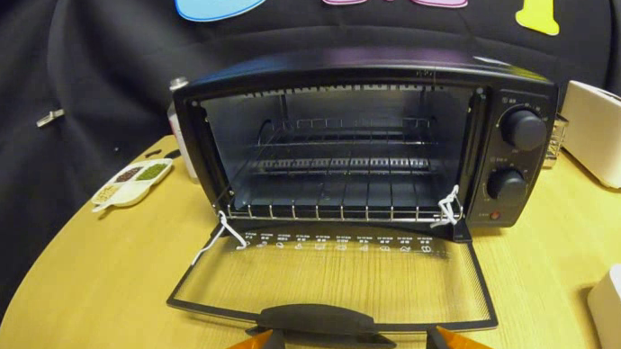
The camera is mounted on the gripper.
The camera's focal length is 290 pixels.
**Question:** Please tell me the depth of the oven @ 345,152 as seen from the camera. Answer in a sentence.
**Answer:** The scene depth at the oven @ 345,152 is 37.8 centimeters.

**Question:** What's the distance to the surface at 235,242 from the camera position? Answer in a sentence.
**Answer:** The estimated depth of the surface at 235,242 from the camera is 31.3 centimeters.

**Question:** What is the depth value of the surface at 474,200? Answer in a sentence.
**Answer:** Seen from the camera, the surface at 474,200 lies at a depth of 24.1 centimeters.

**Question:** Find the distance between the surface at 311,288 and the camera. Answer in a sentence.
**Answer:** Seen from the camera, the surface at 311,288 lies at a depth of 23.7 centimeters.

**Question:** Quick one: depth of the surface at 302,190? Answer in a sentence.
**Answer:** From the lens, the surface at 302,190 is about 34.1 centimeters away.

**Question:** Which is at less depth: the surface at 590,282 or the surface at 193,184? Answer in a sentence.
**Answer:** Of the two, the surface at 590,282 and the surface at 193,184, the one nearest the camera is the surface at 590,282.

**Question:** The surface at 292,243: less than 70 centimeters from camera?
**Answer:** yes

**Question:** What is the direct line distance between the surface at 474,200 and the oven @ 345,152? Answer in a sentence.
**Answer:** Measured point to point, the surface at 474,200 and the oven @ 345,152 are 18.2 centimeters apart.

